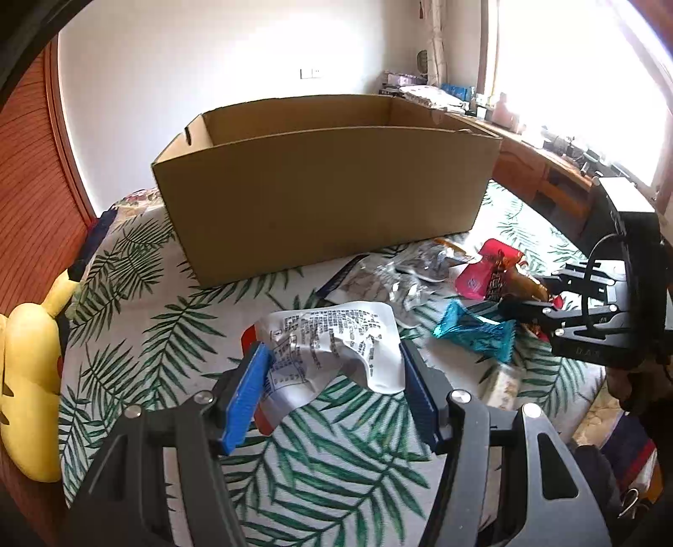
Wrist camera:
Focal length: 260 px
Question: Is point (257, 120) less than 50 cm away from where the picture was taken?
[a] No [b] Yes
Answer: [b] Yes

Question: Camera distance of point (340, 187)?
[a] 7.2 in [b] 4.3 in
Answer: [a] 7.2 in

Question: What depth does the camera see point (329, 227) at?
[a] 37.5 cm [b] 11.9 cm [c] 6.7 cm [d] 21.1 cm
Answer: [d] 21.1 cm

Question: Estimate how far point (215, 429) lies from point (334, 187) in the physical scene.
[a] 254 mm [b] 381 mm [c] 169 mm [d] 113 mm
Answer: [c] 169 mm

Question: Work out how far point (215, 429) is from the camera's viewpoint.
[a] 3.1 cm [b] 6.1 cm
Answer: [b] 6.1 cm

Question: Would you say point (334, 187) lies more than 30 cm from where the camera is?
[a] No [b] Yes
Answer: [a] No

